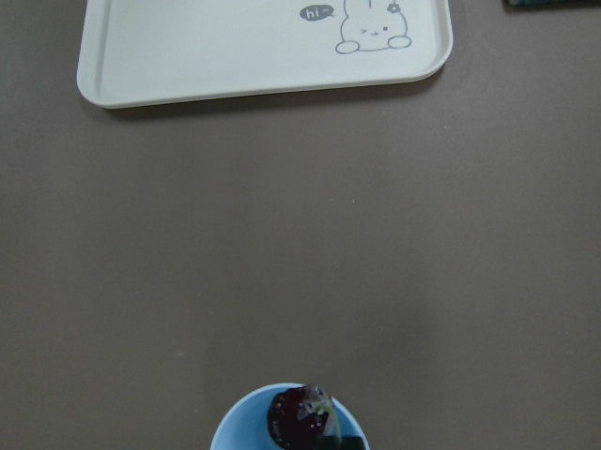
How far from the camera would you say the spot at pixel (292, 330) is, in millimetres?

298

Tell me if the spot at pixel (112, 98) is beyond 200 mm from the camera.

Yes.

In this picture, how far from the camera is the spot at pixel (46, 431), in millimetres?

301

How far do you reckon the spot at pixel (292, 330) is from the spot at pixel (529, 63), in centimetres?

26.7

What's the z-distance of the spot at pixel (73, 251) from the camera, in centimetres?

33.6

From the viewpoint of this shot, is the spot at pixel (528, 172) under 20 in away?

Yes.

